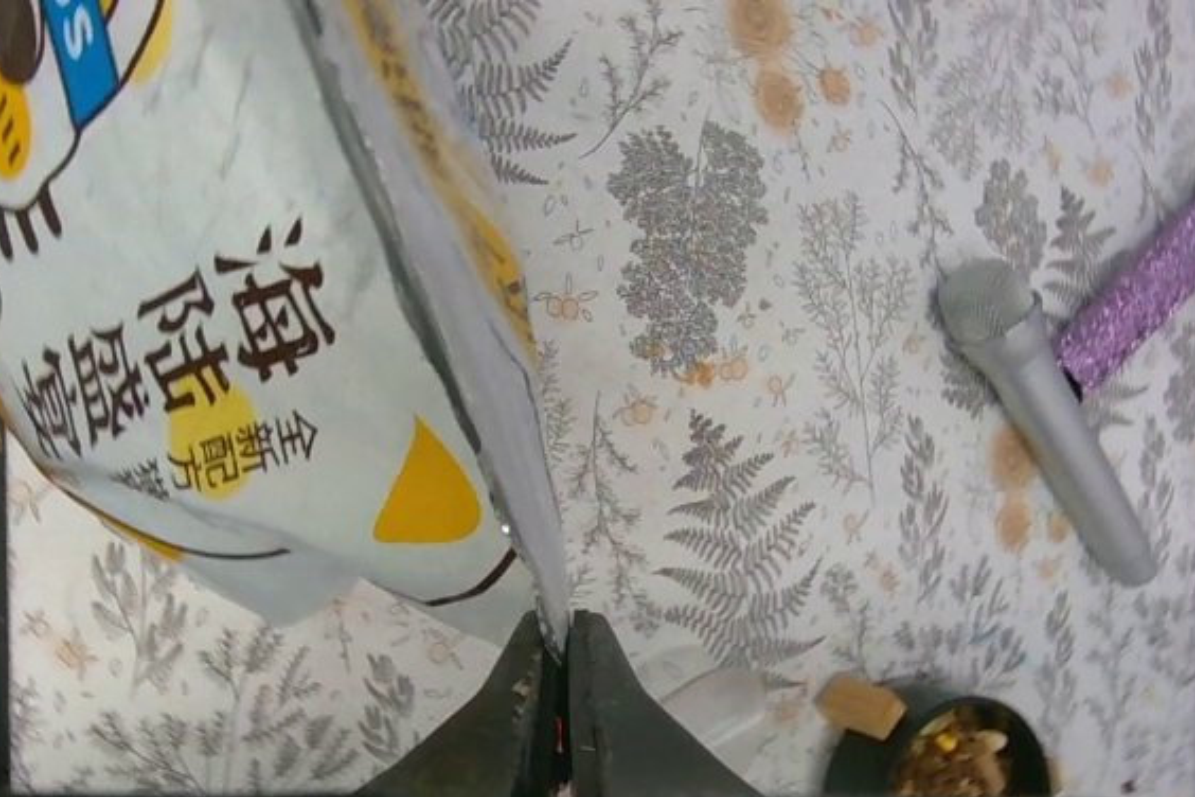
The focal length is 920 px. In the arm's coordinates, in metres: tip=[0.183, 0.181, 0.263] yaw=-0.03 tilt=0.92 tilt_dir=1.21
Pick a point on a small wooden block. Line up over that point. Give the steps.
Small wooden block: at (863, 709)
Going straight down, the gripper lands at: (329, 548)
Offset right in the image ≈ 0.258 m
Offset up in the image ≈ -0.085 m
Image right, in the arm's axes = (cos(yaw), sin(yaw)) = (cos(-0.03), sin(-0.03)) = (1.000, -0.030)
Image up, in the arm's axes = (-sin(yaw), cos(yaw)) = (0.030, 1.000)
Move = offset right × image right + offset up × image up = 0.258 × (1.000, -0.030) + (-0.085) × (0.030, 1.000) = (0.255, -0.093) m
Target = tip + move = (0.183, 0.181) + (0.255, -0.093) = (0.438, 0.088) m
Length of the move = √(0.255² + (-0.093)²) = 0.271 m
Already lined up (within 0.02 m)? 0.271 ≥ 0.02, so no
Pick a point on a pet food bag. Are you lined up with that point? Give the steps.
Pet food bag: at (170, 191)
Going straight down, the gripper lands at: (329, 548)
Offset right in the image ≈ -0.059 m
Offset up in the image ≈ 0.079 m
Image right, in the arm's axes = (cos(yaw), sin(yaw)) = (cos(-0.03), sin(-0.03)) = (1.000, -0.030)
Image up, in the arm's axes = (-sin(yaw), cos(yaw)) = (0.030, 1.000)
Move = offset right × image right + offset up × image up = -0.059 × (1.000, -0.030) + 0.079 × (0.030, 1.000) = (-0.057, 0.081) m
Target = tip + move = (0.183, 0.181) + (-0.057, 0.081) = (0.126, 0.262) m
Length of the move = √((-0.057)² + 0.081²) = 0.099 m
Lined up (within 0.02 m)? 0.099 ≥ 0.02, so no
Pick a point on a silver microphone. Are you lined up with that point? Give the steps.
Silver microphone: at (988, 302)
Going straight down, the gripper lands at: (329, 548)
Offset right in the image ≈ 0.337 m
Offset up in the image ≈ 0.125 m
Image right, in the arm's axes = (cos(yaw), sin(yaw)) = (cos(-0.03), sin(-0.03)) = (1.000, -0.030)
Image up, in the arm's axes = (-sin(yaw), cos(yaw)) = (0.030, 1.000)
Move = offset right × image right + offset up × image up = 0.337 × (1.000, -0.030) + 0.125 × (0.030, 1.000) = (0.341, 0.115) m
Target = tip + move = (0.183, 0.181) + (0.341, 0.115) = (0.524, 0.296) m
Length of the move = √(0.341² + 0.115²) = 0.360 m
Lined up (within 0.02 m)? 0.360 ≥ 0.02, so no
